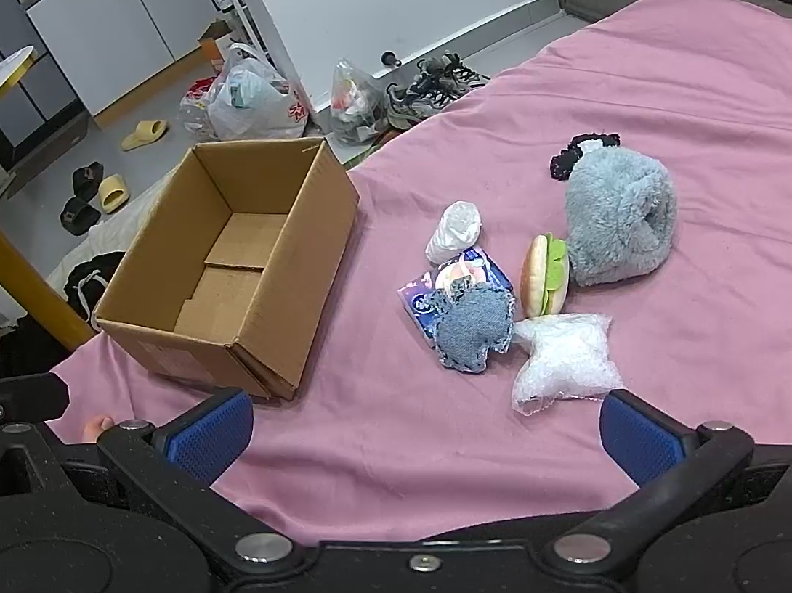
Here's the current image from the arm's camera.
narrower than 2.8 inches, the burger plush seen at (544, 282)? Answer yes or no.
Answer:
Yes
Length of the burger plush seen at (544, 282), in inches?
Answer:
2.2
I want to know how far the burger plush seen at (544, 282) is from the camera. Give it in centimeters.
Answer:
34.9
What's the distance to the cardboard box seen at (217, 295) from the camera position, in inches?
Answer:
19.1
